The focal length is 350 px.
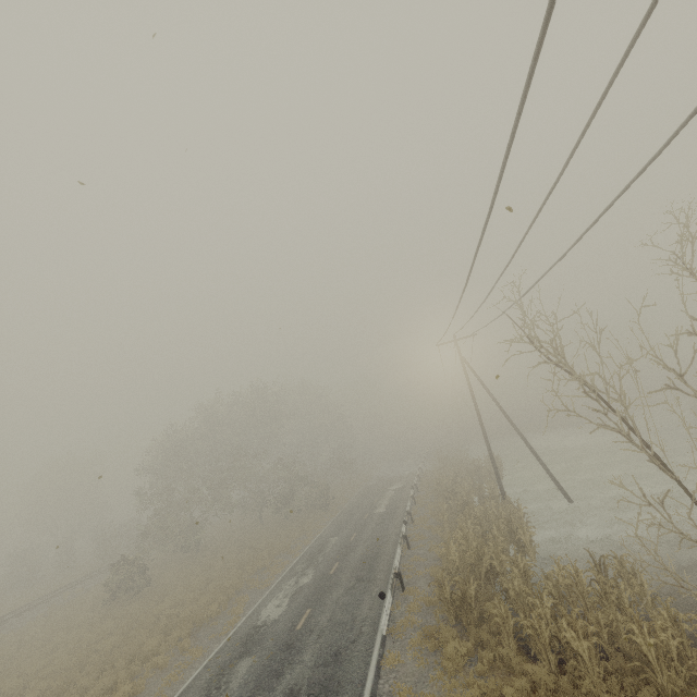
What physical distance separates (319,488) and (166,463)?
15.7 m

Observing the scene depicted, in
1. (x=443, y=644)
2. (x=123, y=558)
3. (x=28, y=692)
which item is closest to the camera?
(x=443, y=644)

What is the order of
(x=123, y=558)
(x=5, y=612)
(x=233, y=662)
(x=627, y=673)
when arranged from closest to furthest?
(x=627, y=673)
(x=233, y=662)
(x=123, y=558)
(x=5, y=612)

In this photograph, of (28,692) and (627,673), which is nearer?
(627,673)

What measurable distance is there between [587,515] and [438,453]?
3014cm

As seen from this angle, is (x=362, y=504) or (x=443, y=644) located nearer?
(x=443, y=644)

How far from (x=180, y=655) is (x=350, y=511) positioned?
64.1 ft

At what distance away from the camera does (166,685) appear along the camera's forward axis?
43.8 ft

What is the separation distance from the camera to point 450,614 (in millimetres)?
12648

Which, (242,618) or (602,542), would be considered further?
(242,618)

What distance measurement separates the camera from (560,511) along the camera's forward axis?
70.7 feet

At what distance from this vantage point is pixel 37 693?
14.6m

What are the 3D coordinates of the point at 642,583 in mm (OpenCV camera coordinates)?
(8863, 7087, 10523)

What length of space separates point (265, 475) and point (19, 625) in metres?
19.7

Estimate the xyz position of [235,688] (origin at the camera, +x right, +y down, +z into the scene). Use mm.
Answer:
(-3783, 11421, 11695)

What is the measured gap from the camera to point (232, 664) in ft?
43.1

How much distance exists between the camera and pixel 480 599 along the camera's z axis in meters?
12.5

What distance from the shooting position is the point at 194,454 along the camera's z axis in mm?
32625
